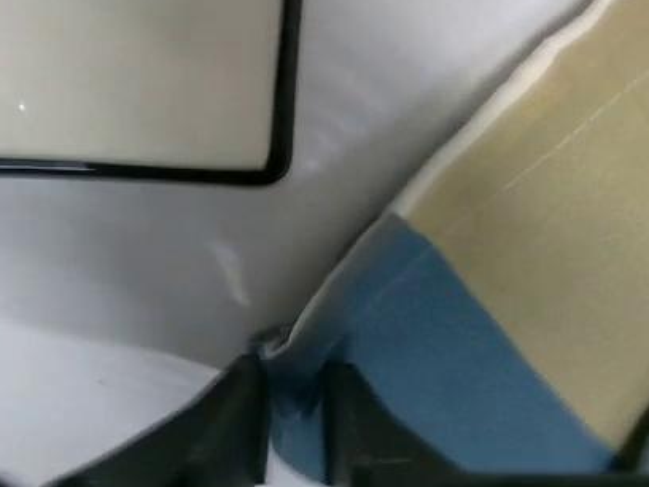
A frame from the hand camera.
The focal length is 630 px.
Distance from camera to the spot at (2, 43): does it exceed 200 mm?
No.

Could you estimate how far the spot at (345, 382) is from the camera? Tell me briefly.
Approximately 123 mm.

How far off is the spot at (605, 436) from whoever took this picture? Tell me briefly.
About 180 mm from the camera.

Relative to the camera, is the spot at (263, 463) nearer than the spot at (248, 110)?
No.

What's the camera's distance to the spot at (492, 74)? Answer in a sentence.
It's about 114 mm away.

Distance, the spot at (492, 74) to the spot at (610, 48)? Tell me briefly.
Close to 22 mm.

How far does the spot at (610, 48) lie from the point of view of this shot? Tell me briefly.
Roughly 115 mm.

